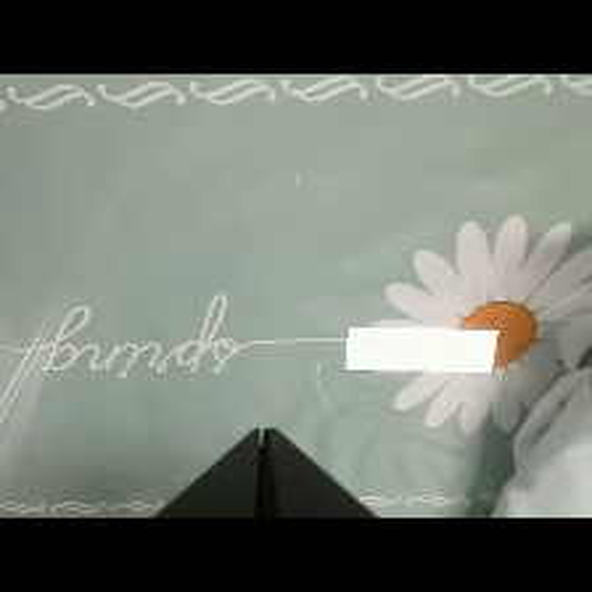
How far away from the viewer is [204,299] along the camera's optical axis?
304 mm

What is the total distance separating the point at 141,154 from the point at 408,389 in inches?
7.20

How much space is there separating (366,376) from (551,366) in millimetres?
94

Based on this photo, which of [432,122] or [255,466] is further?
[432,122]

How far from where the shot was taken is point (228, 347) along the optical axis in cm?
31.9

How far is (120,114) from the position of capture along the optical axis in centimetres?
25.4

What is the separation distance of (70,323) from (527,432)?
237 mm

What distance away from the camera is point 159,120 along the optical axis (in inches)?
10.06

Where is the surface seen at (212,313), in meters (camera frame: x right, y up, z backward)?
(-0.022, 0.008, -0.308)

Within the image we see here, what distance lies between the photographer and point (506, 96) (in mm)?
254

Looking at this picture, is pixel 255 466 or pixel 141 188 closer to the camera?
pixel 255 466

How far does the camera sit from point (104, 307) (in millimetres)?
305

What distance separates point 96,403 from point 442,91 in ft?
0.765

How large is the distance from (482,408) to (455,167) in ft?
0.435

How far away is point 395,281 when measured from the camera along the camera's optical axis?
300 mm

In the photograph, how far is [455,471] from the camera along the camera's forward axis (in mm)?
339

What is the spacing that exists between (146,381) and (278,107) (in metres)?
0.160

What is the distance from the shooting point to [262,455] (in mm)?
173

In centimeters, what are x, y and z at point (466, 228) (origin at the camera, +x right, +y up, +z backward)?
(9.9, 4.7, -28.6)

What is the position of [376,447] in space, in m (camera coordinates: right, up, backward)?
(0.067, -0.067, -0.339)

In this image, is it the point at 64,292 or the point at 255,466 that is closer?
the point at 255,466
